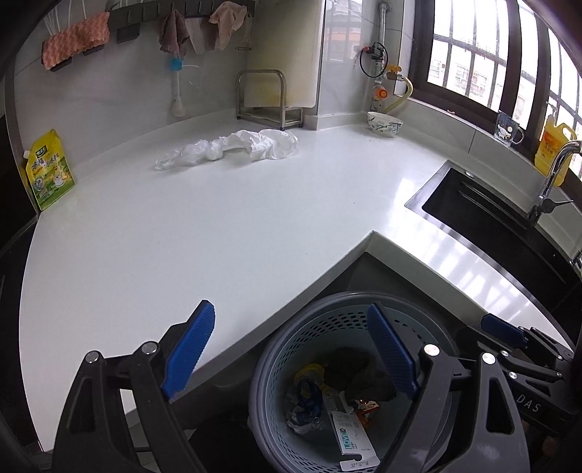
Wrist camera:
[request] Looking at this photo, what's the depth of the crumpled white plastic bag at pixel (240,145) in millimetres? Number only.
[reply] 379
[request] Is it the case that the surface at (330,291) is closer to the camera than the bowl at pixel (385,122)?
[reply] yes
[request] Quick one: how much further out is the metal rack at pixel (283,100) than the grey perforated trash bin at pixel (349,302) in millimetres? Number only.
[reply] 200
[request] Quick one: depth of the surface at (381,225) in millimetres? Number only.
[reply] 272
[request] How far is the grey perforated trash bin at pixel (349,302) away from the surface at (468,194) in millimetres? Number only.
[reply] 537
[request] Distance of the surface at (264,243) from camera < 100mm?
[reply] no
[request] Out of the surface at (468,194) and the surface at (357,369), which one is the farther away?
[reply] surface at (468,194)
